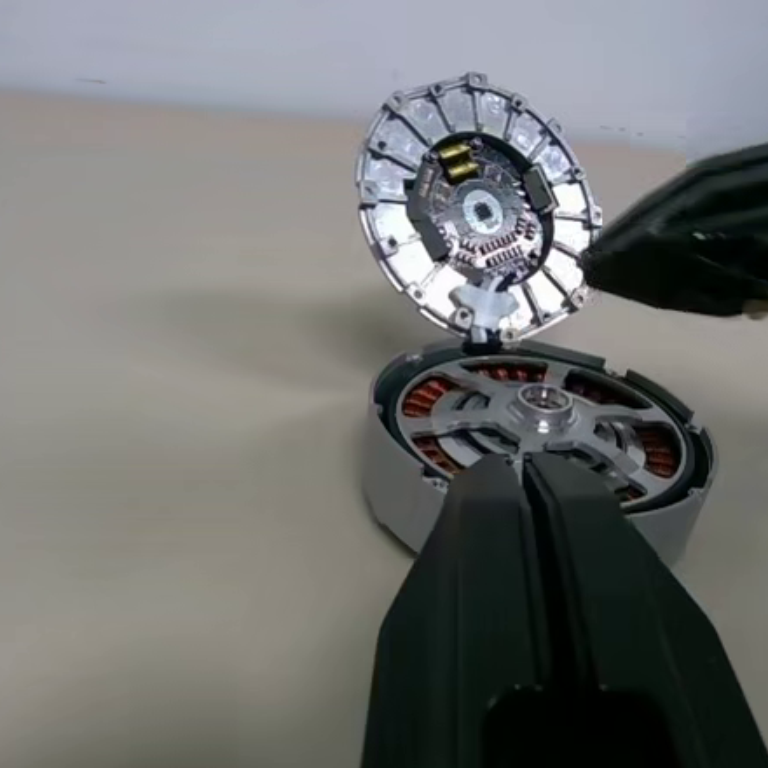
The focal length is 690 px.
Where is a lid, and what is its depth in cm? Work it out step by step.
Location: (480, 213)
Edges: (424, 87), (530, 334)
Span in pixels = √((530 - 424)² + (334 - 87)²) = 269 px
True span ≈ 8.6 cm
Depth = focal length · true span / span in pixels = 690 · 8.6 / 269 = 22.1 cm
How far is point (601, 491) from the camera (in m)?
0.081
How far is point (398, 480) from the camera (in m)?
0.164
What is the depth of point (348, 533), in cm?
18.7
